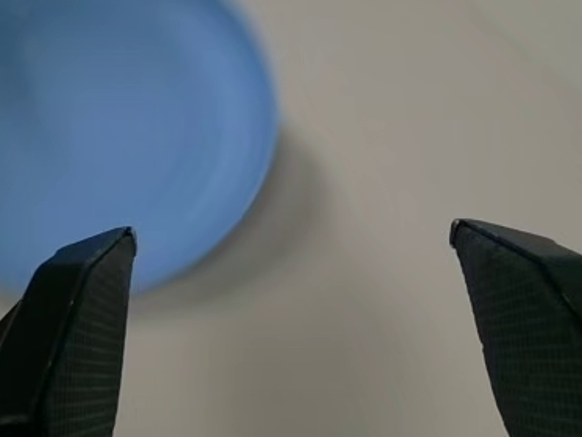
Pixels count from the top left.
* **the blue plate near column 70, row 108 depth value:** 293 millimetres
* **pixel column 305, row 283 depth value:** 299 millimetres
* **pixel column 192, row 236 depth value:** 276 millimetres
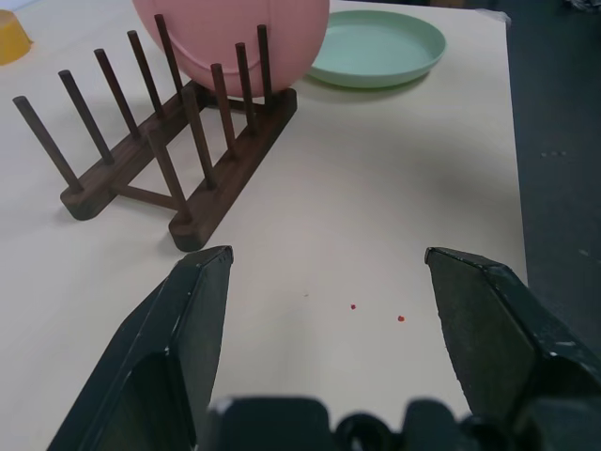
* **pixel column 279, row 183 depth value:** 292 millimetres
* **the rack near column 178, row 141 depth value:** 336 millimetres
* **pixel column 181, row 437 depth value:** 65 millimetres
